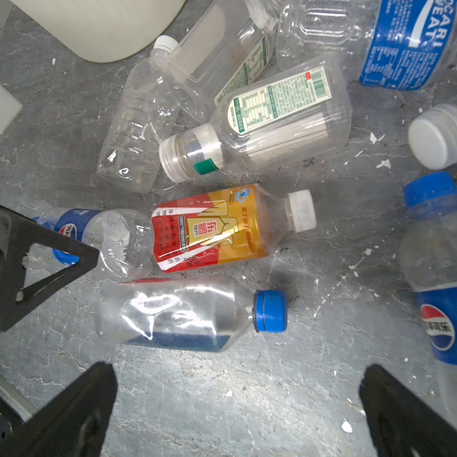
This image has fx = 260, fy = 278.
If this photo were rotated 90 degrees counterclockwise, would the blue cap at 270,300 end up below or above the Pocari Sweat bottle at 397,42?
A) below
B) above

A

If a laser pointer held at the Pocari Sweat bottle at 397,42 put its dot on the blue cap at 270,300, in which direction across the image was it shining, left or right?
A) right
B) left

B

